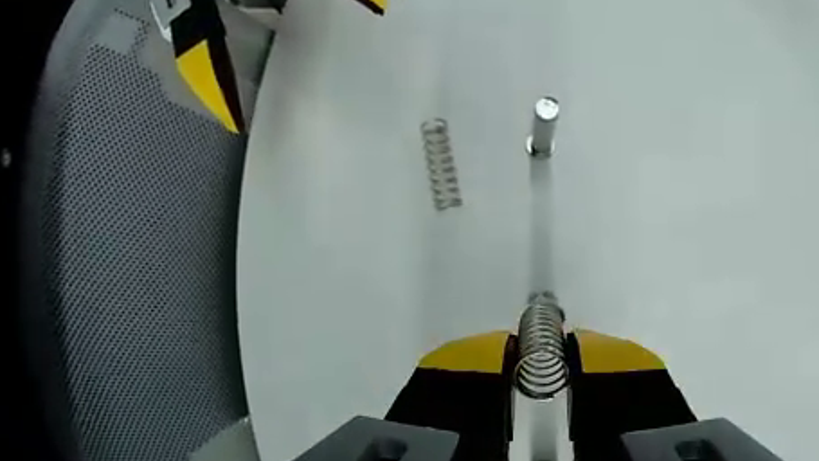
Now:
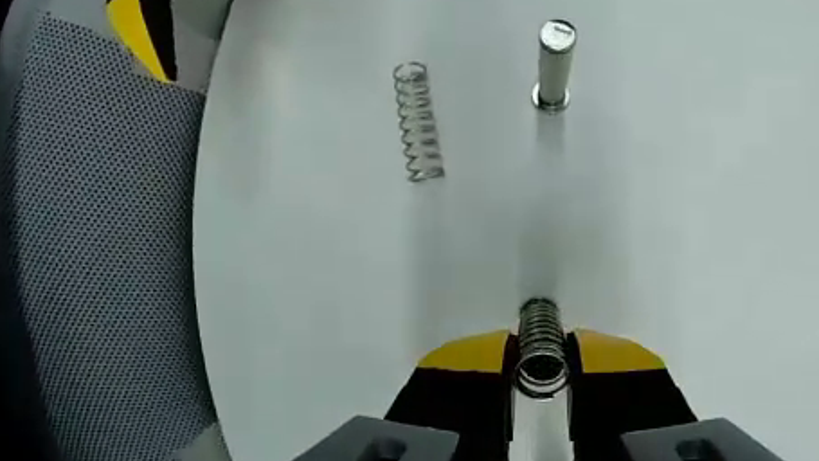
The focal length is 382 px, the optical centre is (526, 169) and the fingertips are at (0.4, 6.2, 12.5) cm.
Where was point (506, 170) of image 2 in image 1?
[509, 201]
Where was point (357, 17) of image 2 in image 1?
[385, 75]
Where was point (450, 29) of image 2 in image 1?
[464, 89]
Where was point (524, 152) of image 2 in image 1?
[522, 189]
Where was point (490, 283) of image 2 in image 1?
[497, 289]
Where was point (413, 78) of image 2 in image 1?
[436, 130]
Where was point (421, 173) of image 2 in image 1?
[444, 203]
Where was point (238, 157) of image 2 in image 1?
[282, 188]
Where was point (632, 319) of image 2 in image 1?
[628, 323]
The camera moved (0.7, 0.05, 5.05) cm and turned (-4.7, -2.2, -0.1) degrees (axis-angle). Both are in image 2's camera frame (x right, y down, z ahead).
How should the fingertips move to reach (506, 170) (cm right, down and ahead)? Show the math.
In image 1: (509, 201)
Lens distortion: small
With the camera's turn undone = (509, 201) rotated by (4.7, 2.2, 0.1) degrees = (524, 170)
Parallax in x = 524 - 506 = 18 px
Pixels from centre = 524 - 526 = -2 px
Depth = (focal length * move right - pixels from centre * move ahead) / parallax = (382 * 0.7 - (-2) * 5.05) / 18 = (267.4 - (-10.1)) / 18 = 277.5 / 18 = 15.4 cm
Right of the camera = (x - centre x) * depth / focal length = (506 - 526) * 15.4 / 382 = -0.8 cm
Down from the camera = (y - centre y) * depth / focal length = (170 - 169) * 15.4 / 382 = 0.0 cm
Offset = (right, down, depth) - fingertips = (-0.8, 0.0, 15.4) - (0.4, 6.2, 12.5) = (-1.2, -6.2, 2.9) cm
Between the fingers? no
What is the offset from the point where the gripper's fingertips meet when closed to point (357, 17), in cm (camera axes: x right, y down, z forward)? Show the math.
In image 1: (385, 75)
Lens distortion: too large to triangulate
Estimated depth ~ 17.7 cm
Right of the camera ~ -9.0 cm
Down from the camera ~ -8.1 cm
Offset = (right, down, depth) - fingertips = (-9.0, -8.1, 17.7) - (0.4, 6.2, 12.5) = (-9.4, -14.3, 5.2) cm
Between the fingers? no
